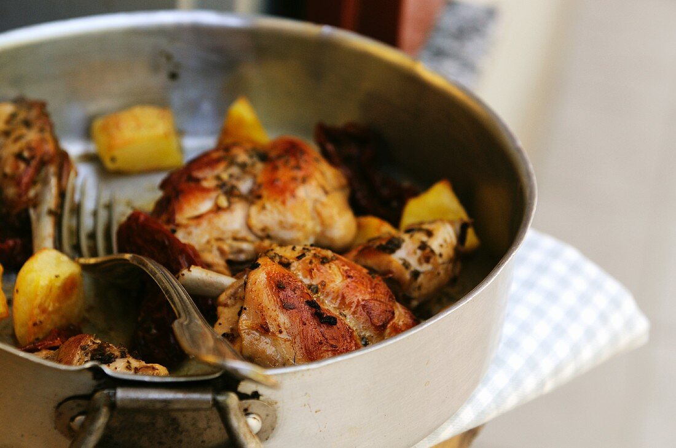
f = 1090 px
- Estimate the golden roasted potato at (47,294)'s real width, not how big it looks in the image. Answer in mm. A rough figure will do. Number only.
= 31
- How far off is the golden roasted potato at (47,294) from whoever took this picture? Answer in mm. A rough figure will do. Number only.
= 467
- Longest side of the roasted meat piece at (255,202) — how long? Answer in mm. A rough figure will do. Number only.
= 89
